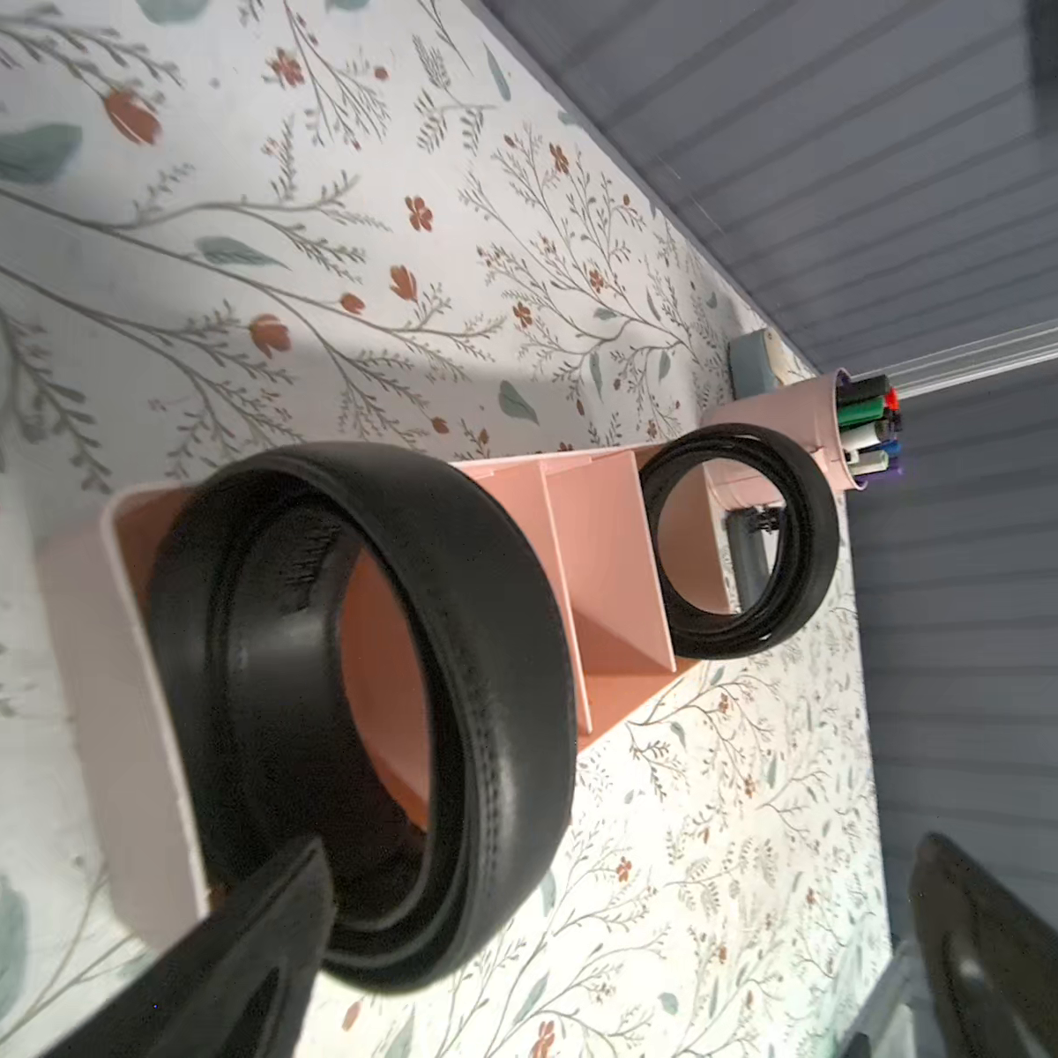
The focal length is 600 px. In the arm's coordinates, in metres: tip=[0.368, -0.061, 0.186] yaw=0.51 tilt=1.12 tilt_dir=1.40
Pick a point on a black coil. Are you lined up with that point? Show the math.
Black coil: pixel (485, 689)
Spot straight below the gripper: (490, 844)
Error right in the picture ≈ -0.008 m
Error up in the picture ≈ 0.026 m
Picture right, in the arm's axes = (cos(yaw), sin(yaw)) = (cos(0.51), sin(0.51)) = (0.873, 0.488)
Picture up, in the arm's axes = (-sin(yaw), cos(yaw)) = (-0.488, 0.873)
Move = error right · picture right + error up · picture up = -0.008 · (0.873, 0.488) + 0.026 · (-0.488, 0.873) = (-0.020, 0.019) m
Target = tip + move = (0.368, -0.061) + (-0.020, 0.019) = (0.348, -0.042) m
Distance to move = √((-0.020)² + 0.019²) = 0.028 m
Lined up (within 0.02 m)? 0.028 ≥ 0.02, so no
